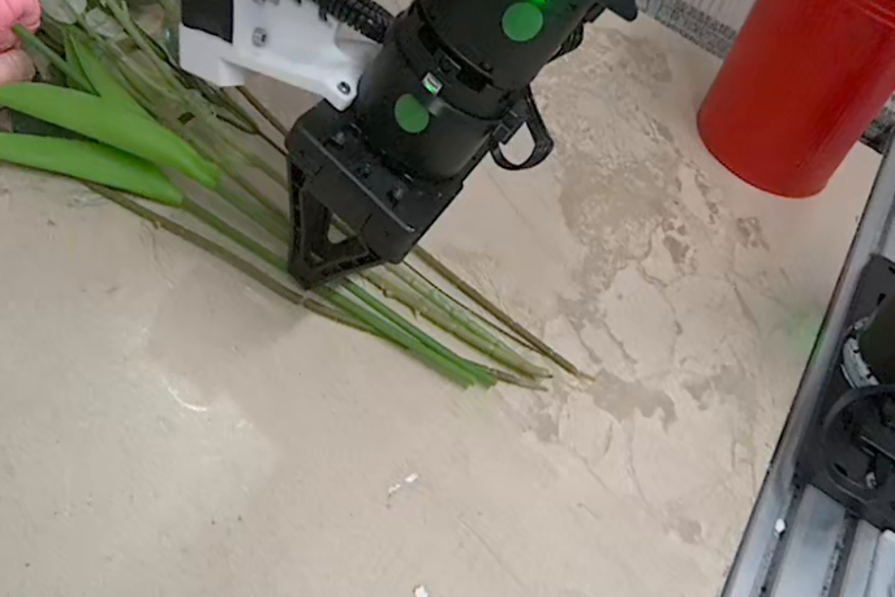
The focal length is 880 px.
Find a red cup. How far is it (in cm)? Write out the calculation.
Pixel: (835, 37)
Endpoints: (748, 19), (891, 94)
Size in pixels = sqrt((891 - 748)^2 + (94 - 19)^2) = 161 px
Physical size: about 10.2 cm
Distance from the camera = focal length * physical size / size in pixels = 880 * 10.2 / 161 = 55.8 cm
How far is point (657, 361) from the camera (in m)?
0.483
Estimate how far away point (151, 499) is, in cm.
35.5
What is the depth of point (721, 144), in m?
0.625
